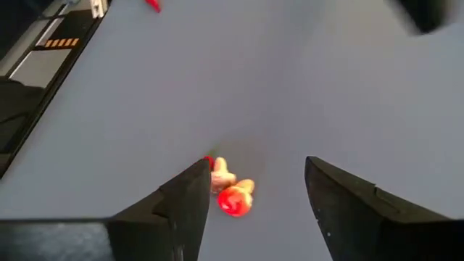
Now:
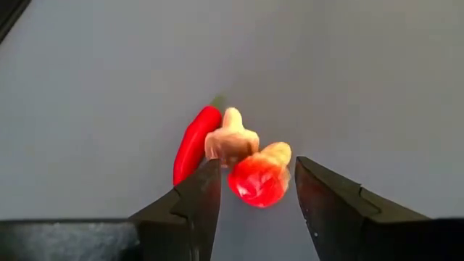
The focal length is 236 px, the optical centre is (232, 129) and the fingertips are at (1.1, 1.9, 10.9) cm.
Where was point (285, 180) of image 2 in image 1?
[249, 201]
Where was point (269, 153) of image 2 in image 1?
[240, 185]
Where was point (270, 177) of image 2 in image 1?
[240, 199]
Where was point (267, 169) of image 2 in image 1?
[239, 194]
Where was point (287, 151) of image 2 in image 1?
[251, 184]
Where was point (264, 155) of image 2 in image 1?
[237, 186]
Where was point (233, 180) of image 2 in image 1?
[219, 200]
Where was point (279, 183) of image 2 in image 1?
[246, 203]
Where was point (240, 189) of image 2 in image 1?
[223, 205]
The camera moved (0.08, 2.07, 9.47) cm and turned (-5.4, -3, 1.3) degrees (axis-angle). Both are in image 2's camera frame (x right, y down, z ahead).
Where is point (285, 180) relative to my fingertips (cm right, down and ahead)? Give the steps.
Match in image 1: (249, 201)
Lens distortion: small
Without the rotation = (249, 201) rotated by (5.4, 3, -1.3) degrees = (262, 177)
Parallax in x = 262 - 285 = -23 px
Pixels from centre = 262 - 232 = 30 px
Depth = (focal length · move right - pixels from centre · move ahead) / parallax = (236 · 0.08 - 30 · 9.47) / (-23) = (18.88 - 284.1) / (-23) = -265.22 / (-23) = 11.5 cm
Right of the camera = (x - centre x) · depth / focal length = (285 - 232) · 11.5 / 236 = 2.6 cm
Down from the camera = (y - centre y) · depth / focal length = (180 - 129) · 11.5 / 236 = 2.5 cm
Offset = (right, down, depth) - fingertips = (2.6, 2.5, 11.5) - (1.1, 1.9, 10.9) = (1.5, 0.6, 0.6) cm
Between the fingers? yes
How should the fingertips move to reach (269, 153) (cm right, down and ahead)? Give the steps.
Match in image 1: (240, 185)
Lens distortion: small
Without the rotation = (240, 185) rotated by (5.4, 3, -1.3) degrees = (253, 162)
Parallax in x = 253 - 269 = -16 px
Pixels from centre = 253 - 232 = 21 px
Depth = (focal length · move right - pixels from centre · move ahead) / parallax = (236 · 0.08 - 21 · 9.47) / (-16) = (18.88 - 198.87) / (-16) = -179.99 / (-16) = 11.2 cm
Right of the camera = (x - centre x) · depth / focal length = (269 - 232) · 11.2 / 236 = 1.8 cm
Down from the camera = (y - centre y) · depth / focal length = (153 - 129) · 11.2 / 236 = 1.1 cm
Offset = (right, down, depth) - fingertips = (1.8, 1.1, 11.2) - (1.1, 1.9, 10.9) = (0.7, -0.8, 0.3) cm
Between the fingers? maybe
